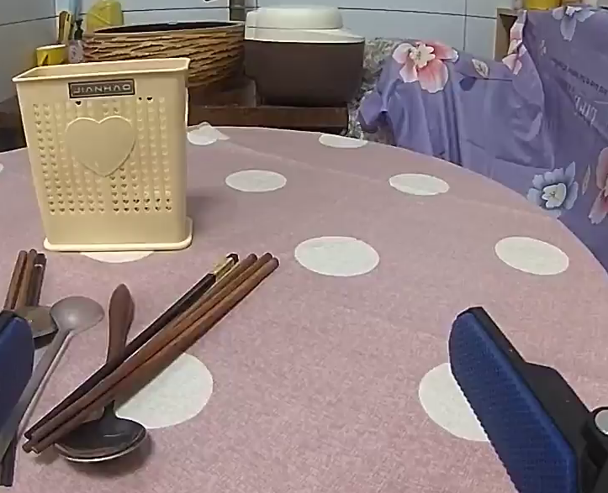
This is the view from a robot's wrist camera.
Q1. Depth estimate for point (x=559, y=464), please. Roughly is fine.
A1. That's 3 inches.

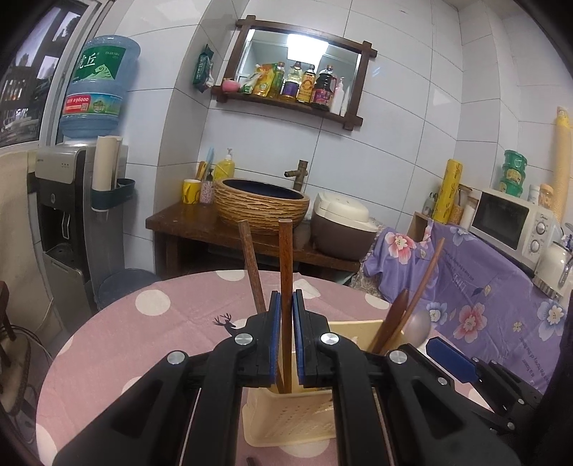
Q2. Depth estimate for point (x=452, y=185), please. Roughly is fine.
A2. That's 35 inches.

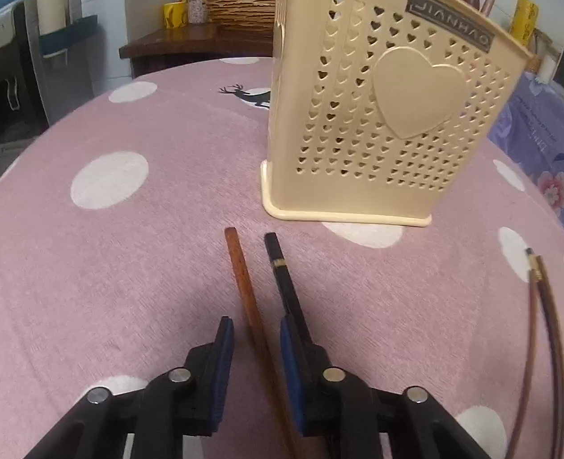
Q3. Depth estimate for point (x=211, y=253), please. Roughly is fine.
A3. That's 6 inches.

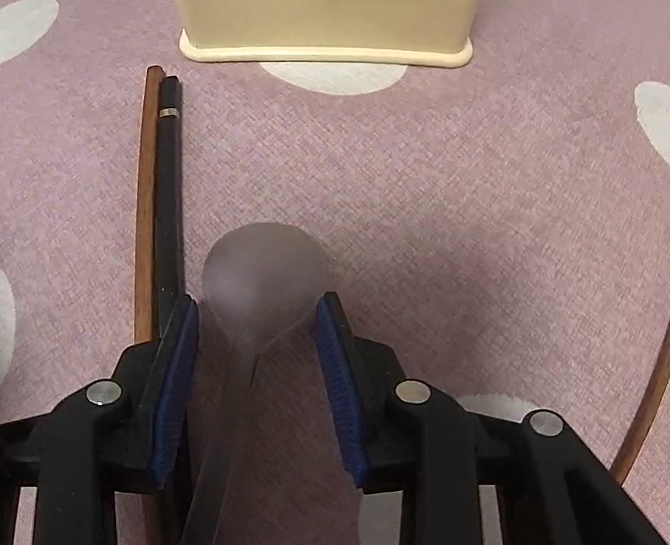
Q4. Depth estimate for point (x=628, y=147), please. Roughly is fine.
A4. That's 7 inches.

